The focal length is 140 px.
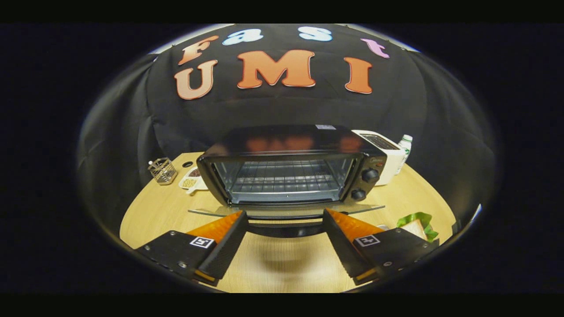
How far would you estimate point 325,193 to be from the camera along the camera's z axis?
1.148 feet

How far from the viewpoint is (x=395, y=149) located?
1.110ft

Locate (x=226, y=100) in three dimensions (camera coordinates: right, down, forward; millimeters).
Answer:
(-298, -368, 616)

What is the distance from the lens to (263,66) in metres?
0.504

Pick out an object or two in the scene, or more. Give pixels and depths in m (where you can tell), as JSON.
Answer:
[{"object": "clear bottle", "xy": [404, 147]}, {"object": "small wire basket", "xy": [163, 171]}, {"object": "white pop-up toaster", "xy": [389, 167], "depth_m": 0.342}, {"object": "dark door handle", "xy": [285, 229]}, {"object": "wire rack", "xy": [286, 169]}, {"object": "white dish", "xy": [193, 181], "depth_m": 0.454}]

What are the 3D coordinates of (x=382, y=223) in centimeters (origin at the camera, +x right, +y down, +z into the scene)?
(24.1, 17.2, 27.1)

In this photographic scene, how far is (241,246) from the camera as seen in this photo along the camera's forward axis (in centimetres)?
25.3

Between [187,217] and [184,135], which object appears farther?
[184,135]

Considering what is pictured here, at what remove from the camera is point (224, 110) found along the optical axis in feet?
2.143

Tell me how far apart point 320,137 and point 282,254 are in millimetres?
296

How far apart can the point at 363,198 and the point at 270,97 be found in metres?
0.610

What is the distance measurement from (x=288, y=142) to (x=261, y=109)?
471 millimetres

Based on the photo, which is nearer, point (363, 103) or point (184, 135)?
point (363, 103)

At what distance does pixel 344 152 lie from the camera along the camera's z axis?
23.3 cm

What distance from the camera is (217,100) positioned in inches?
24.15

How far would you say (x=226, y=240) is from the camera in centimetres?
8.5

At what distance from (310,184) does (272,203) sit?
0.120 m

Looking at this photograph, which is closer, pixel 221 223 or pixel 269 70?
pixel 221 223
